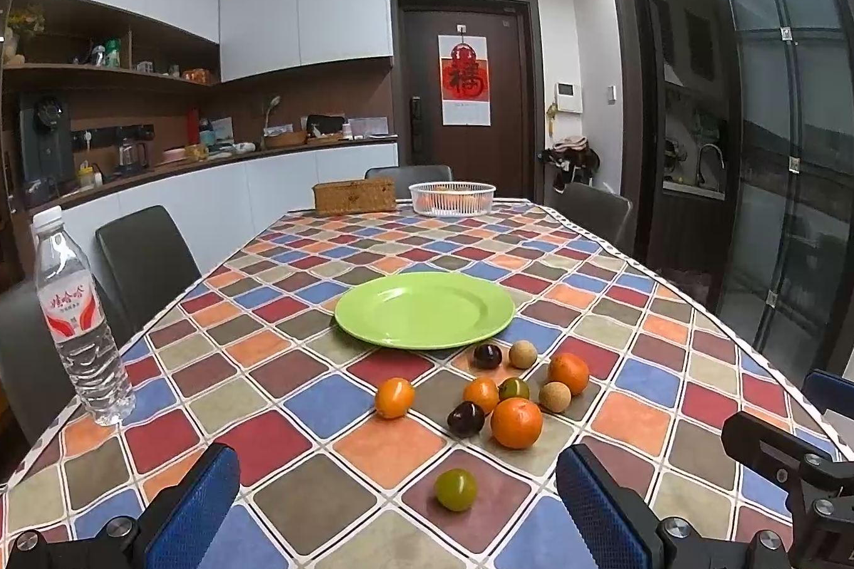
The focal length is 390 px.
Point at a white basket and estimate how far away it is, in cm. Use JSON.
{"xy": [432, 198], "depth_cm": 103.7}
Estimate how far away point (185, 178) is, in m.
1.35
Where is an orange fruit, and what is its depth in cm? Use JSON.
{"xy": [515, 421], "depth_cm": 26.7}
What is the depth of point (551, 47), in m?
1.88
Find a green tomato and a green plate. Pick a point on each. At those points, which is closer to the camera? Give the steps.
Green tomato: pixel (456, 489), depth ≈ 22.5 cm
Green plate: pixel (407, 311), depth ≈ 49.2 cm
Depths: 22.5 < 49.2
Answer: green tomato
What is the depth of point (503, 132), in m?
2.34
